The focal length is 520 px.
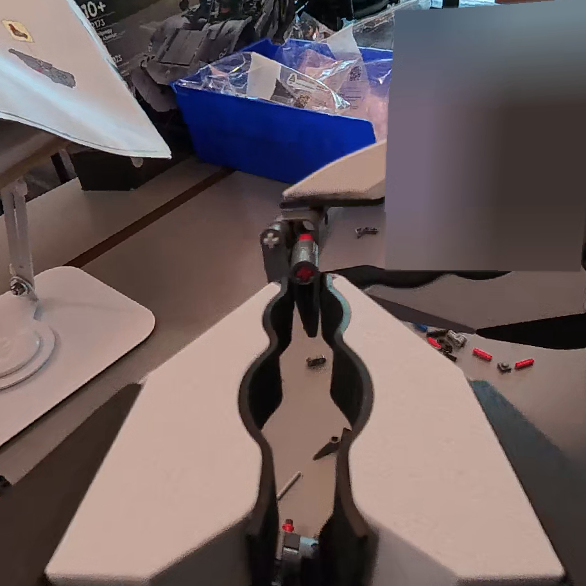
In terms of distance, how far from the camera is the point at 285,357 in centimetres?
43.5

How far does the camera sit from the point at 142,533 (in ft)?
0.217

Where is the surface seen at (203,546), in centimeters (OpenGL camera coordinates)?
(-1.1, -3.3, -6.4)

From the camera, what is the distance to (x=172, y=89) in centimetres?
68.5

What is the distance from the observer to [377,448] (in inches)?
3.09

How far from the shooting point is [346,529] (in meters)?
0.068

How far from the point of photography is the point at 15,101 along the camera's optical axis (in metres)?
0.353

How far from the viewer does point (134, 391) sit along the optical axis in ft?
0.303

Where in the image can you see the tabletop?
[201,228]

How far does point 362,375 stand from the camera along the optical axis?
9.5 centimetres

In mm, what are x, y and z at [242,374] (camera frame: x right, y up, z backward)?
(-9, -16, -96)

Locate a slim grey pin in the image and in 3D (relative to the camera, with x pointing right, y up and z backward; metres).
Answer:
(302, 252), at (0.003, 0.009, -0.139)
